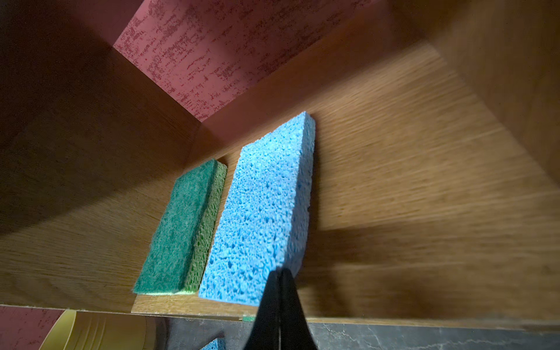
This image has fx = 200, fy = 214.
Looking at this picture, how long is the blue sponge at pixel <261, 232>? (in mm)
Approximately 120 mm.

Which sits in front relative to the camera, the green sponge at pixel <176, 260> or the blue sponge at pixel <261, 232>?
The blue sponge is nearer.

